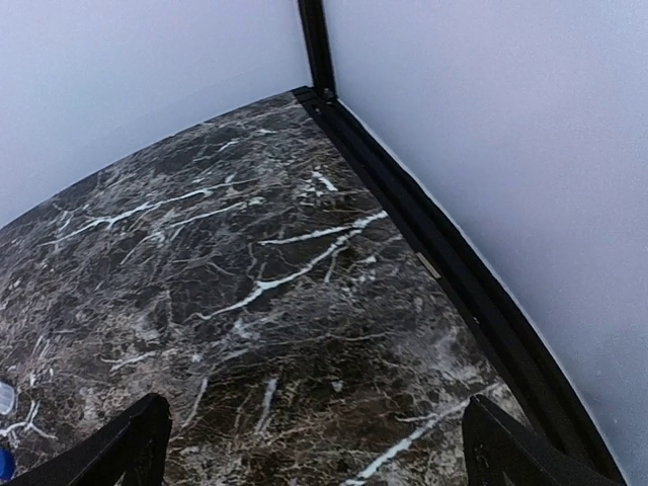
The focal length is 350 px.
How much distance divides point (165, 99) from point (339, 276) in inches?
15.53

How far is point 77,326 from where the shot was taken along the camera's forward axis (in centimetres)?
28.4

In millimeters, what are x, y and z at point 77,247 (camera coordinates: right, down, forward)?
(-291, 4, 358)

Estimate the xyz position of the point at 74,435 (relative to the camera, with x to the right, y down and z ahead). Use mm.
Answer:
(-204, 163, 214)

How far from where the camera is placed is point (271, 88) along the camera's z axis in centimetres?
51.9

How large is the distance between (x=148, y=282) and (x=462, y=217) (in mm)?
307

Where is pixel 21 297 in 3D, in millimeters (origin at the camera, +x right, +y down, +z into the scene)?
(-367, 67, 323)

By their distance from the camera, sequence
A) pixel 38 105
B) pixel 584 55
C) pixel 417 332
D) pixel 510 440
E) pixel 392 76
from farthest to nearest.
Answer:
pixel 38 105 > pixel 392 76 > pixel 417 332 > pixel 584 55 > pixel 510 440

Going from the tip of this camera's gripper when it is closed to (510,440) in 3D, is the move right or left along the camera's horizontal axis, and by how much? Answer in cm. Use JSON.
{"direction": "right", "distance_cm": 4.7}

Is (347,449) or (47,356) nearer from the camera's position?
(347,449)

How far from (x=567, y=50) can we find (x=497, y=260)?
0.189 meters

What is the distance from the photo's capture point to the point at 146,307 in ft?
0.940

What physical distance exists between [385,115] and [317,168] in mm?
115

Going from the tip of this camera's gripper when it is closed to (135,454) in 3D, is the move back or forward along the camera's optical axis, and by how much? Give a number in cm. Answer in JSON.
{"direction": "back", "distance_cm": 2.1}

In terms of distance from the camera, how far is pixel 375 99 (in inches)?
15.98

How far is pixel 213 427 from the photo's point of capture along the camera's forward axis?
21.3 cm

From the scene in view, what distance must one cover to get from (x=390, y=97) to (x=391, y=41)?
0.069m

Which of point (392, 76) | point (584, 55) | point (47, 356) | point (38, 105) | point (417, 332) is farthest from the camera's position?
point (38, 105)

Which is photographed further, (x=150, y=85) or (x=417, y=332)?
(x=150, y=85)

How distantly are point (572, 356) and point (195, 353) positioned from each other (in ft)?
0.985

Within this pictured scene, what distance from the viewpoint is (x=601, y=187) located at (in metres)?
0.155

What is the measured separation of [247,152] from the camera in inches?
15.97

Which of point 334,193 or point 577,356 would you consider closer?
point 577,356

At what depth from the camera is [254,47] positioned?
46.0 cm

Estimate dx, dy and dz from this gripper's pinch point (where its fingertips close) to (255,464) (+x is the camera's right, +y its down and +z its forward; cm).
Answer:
(-3.9, 9.3, 10.1)

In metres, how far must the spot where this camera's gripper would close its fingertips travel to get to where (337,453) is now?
0.129

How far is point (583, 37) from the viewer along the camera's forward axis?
12.4 centimetres
